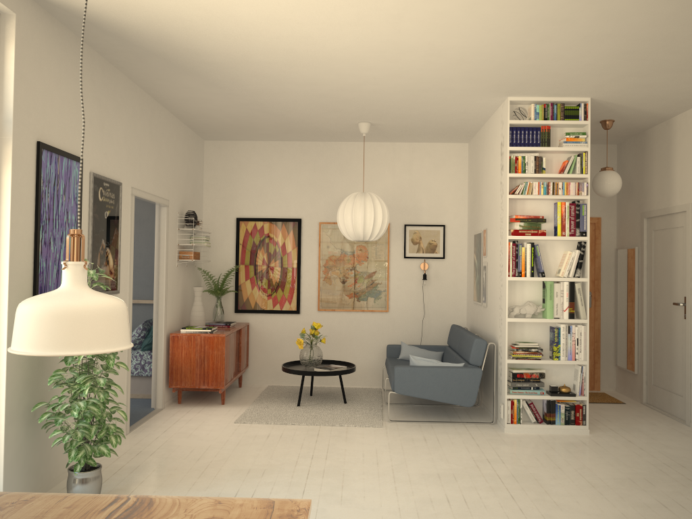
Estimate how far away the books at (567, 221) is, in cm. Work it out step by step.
Opposite edges: (567, 202), (567, 236)
Real span ~ 30.0 cm
Apparent span = 236 - 202 = 34 px
Focal length ~ 600 px
Distance = focal length * real span / apparent span = 600 * 30.0 / 34 = 529.4 cm
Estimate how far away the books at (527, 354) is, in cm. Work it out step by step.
Opposite edges: (511, 354), (542, 355)
Real span ~ 27.2 cm
Apparent span = sqrt((542 - 511)**2 + (355 - 354)**2) = 31 px
Distance = focal length * real span / apparent span = 600 * 27.2 / 31 = 526.5 cm
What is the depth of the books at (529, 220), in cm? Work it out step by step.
Opposite edges: (509, 220), (545, 220)
Real span ~ 32.3 cm
Apparent span = 545 - 509 = 36 px
Distance = focal length * real span / apparent span = 600 * 32.3 / 36 = 538.3 cm
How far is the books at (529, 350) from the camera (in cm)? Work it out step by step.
Opposite edges: (511, 349), (542, 350)
Real span ~ 27.3 cm
Apparent span = sqrt((542 - 511)**2 + (350 - 349)**2) = 31 px
Distance = focal length * real span / apparent span = 600 * 27.3 / 31 = 528.4 cm
